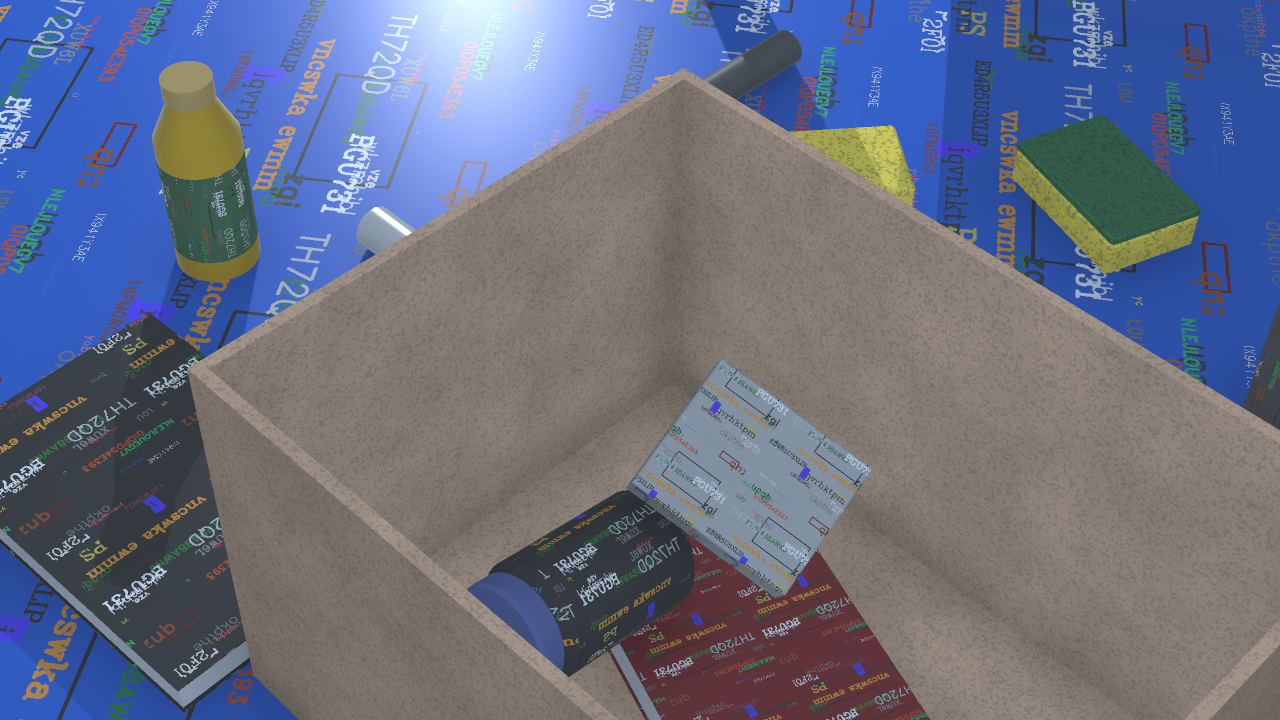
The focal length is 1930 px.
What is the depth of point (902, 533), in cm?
101.9
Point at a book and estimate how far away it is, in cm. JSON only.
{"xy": [125, 508], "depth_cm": 101.7}
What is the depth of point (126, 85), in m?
1.30
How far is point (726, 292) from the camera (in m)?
1.02
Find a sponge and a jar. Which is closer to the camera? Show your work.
Sponge: at (1105, 193), depth: about 119.2 cm
Jar: at (591, 581), depth: about 89.1 cm
Comparison: 89.1 < 119.2
Closer: jar
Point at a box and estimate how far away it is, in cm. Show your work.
Pixel: (749, 479)
Endpoints: (673, 422), (826, 535)
Apparent span = sqrt((826 - 673)^2 + (535 - 422)^2) = 190 px
Real span: about 9.0 cm
Distance = focal length * real span / apparent span = 1930 * 9.0 / 190 = 91.4 cm
